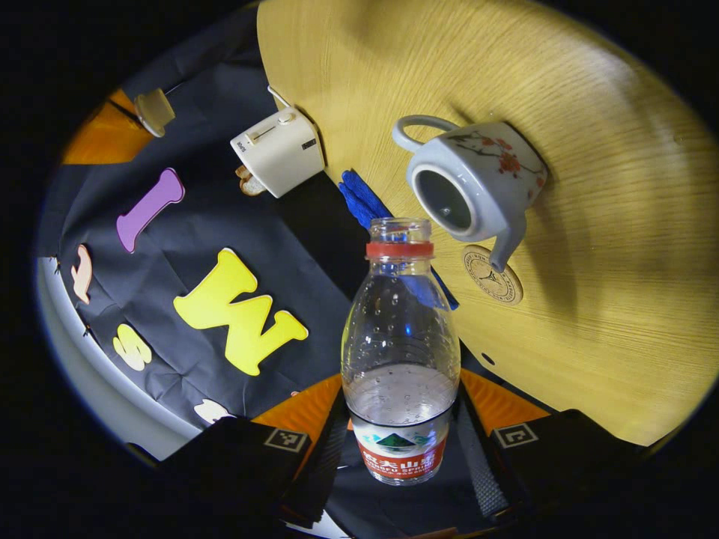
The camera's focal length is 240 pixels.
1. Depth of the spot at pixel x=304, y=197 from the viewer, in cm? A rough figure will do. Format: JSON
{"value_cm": 57}
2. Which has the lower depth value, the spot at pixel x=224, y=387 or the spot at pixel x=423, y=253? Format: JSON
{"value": "spot at pixel x=423, y=253"}
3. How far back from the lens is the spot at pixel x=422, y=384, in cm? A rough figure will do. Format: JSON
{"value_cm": 8}
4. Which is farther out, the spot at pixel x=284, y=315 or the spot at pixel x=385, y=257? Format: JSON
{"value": "spot at pixel x=284, y=315"}
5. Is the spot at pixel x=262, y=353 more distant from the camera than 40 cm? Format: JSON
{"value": true}
